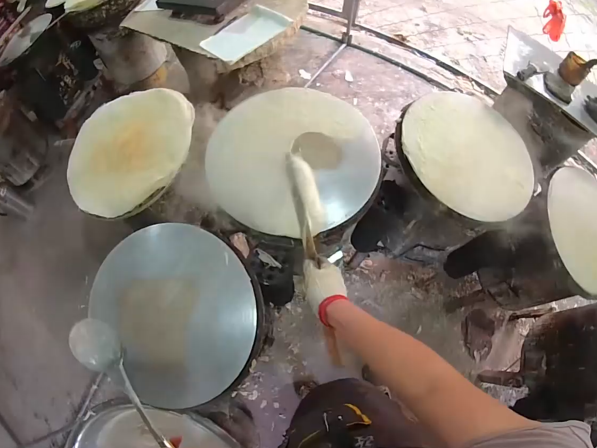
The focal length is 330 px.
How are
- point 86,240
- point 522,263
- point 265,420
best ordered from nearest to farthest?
point 522,263, point 265,420, point 86,240

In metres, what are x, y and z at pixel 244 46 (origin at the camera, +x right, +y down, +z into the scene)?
(-0.181, -0.595, 0.971)

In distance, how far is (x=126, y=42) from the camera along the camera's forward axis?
1.339 m

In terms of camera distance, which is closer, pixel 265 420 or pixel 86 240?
pixel 265 420

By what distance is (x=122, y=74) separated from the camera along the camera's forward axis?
161.0cm

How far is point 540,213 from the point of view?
0.694 m

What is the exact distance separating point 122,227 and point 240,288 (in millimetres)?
1241

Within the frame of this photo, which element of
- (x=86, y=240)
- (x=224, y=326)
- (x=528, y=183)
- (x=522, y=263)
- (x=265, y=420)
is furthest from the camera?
(x=86, y=240)

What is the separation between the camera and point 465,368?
1321 mm

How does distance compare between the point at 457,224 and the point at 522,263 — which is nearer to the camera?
the point at 457,224

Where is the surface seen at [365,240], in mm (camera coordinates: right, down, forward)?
(244, 61, 1170)

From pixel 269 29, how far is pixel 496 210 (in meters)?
0.918

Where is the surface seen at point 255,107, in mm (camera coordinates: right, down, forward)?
(-106, -288, 765)

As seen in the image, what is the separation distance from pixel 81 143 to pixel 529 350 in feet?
5.621

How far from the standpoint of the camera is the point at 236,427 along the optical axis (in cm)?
94.0

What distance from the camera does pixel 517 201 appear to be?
0.686 meters

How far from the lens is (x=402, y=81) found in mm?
1923

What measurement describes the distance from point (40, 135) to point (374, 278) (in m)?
2.194

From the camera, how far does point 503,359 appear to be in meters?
1.338

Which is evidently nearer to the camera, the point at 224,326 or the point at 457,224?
the point at 224,326

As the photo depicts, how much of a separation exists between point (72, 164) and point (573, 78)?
1.562 meters

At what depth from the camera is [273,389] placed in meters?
1.302

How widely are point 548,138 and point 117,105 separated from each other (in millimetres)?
1334
